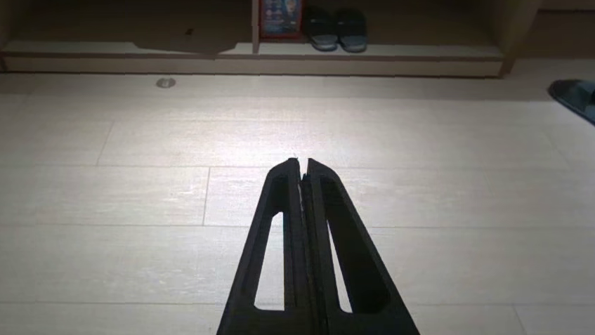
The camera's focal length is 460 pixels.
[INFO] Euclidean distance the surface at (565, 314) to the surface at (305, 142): 27.2 inches.
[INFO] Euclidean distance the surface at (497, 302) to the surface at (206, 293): 22.1 inches.
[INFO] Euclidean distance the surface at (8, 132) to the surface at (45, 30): 18.3 inches.
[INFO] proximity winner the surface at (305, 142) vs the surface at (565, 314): The surface at (565, 314).
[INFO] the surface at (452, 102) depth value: 56.2 inches.
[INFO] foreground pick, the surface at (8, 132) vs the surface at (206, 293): The surface at (206, 293).
